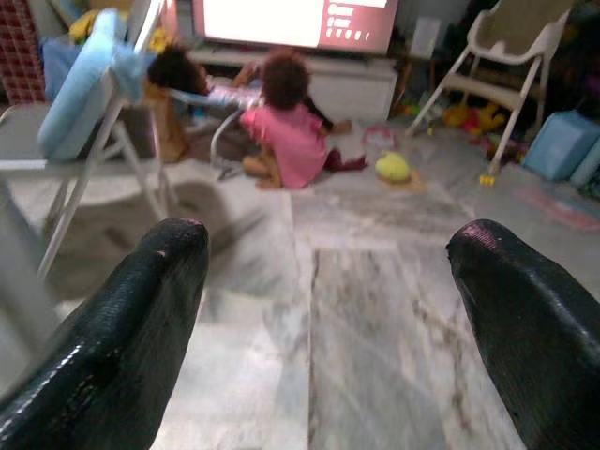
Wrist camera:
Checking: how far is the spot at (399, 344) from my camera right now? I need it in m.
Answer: The camera is 1.036 m from the spot at (399, 344).
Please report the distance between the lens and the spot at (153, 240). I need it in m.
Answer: Depth: 0.081 m.
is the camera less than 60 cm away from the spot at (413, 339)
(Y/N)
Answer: N
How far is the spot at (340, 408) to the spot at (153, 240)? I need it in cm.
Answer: I get 92.1 cm.
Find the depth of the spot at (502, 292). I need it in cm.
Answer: Maybe 7.9 cm.
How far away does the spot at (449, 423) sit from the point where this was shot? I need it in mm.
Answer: Roughly 880 mm from the viewpoint.
